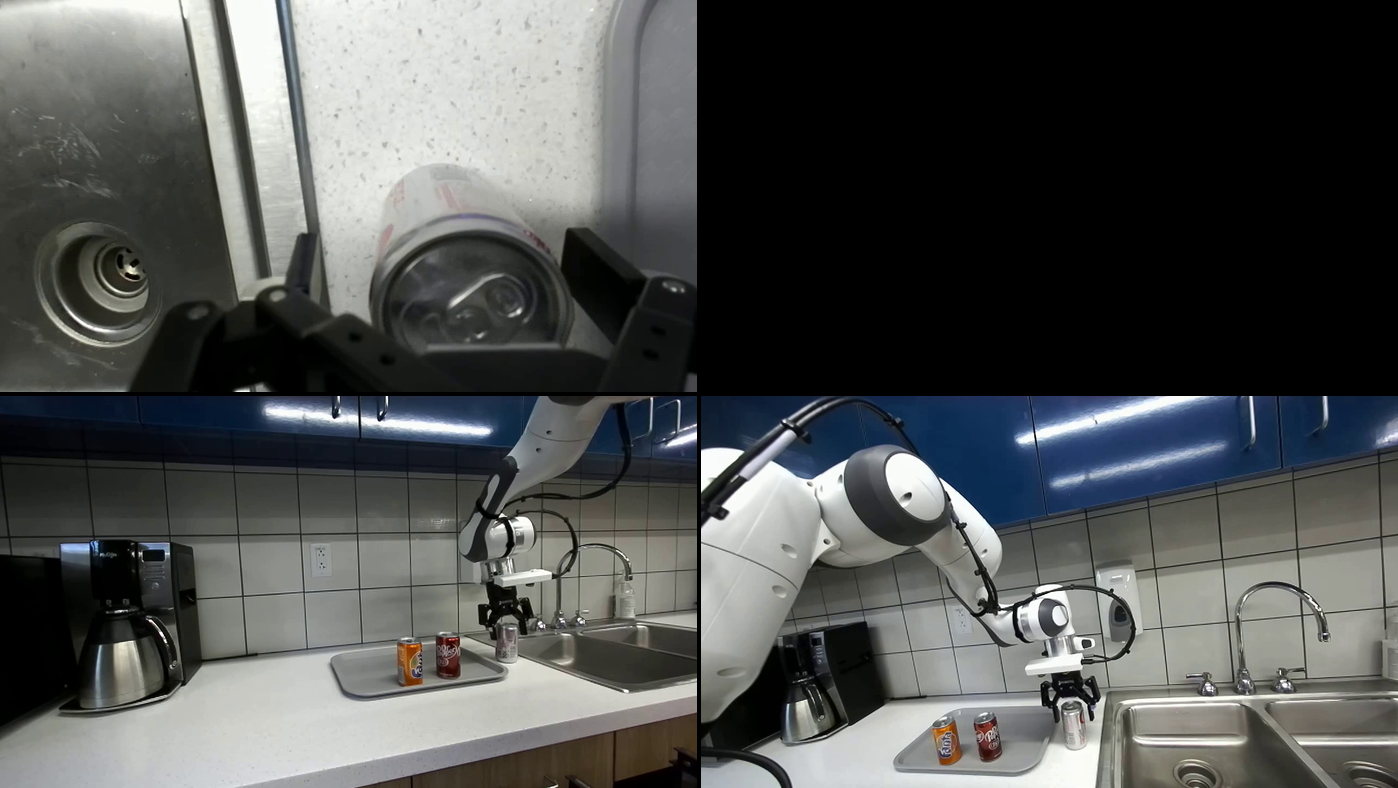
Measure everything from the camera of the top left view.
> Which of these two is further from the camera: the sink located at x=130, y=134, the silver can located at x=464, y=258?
the sink
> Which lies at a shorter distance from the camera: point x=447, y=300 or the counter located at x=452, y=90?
point x=447, y=300
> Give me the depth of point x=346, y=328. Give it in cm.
9.5 centimetres
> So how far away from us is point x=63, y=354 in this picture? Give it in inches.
15.5 inches
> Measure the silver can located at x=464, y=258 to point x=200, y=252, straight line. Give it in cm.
28.1 centimetres
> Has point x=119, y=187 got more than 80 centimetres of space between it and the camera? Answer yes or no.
no
